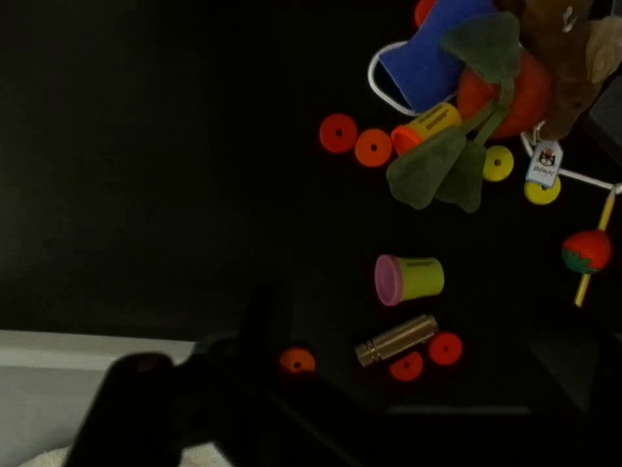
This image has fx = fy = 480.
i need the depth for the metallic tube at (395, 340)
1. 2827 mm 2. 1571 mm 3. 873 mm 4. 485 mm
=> 4. 485 mm
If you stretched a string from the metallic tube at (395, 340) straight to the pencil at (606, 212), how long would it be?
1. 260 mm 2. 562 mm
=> 1. 260 mm
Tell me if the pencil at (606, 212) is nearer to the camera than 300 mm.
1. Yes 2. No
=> 2. No
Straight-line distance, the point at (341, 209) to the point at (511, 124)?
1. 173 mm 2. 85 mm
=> 1. 173 mm
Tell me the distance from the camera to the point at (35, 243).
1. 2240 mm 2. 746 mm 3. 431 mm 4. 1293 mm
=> 3. 431 mm
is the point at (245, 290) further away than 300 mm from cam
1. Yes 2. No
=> 1. Yes
